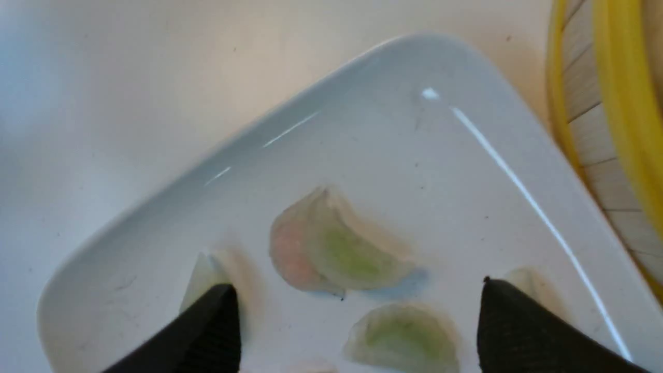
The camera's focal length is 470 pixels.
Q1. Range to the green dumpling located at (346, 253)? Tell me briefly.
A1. 20.6 cm.

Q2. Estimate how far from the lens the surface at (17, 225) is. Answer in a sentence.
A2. It's 24.0 cm away.

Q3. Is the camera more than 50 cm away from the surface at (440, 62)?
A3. no

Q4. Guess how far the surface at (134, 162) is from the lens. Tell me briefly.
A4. Approximately 23.0 cm.

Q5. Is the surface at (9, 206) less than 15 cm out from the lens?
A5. no

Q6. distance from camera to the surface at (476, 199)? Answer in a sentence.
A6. The depth is 19.6 cm.

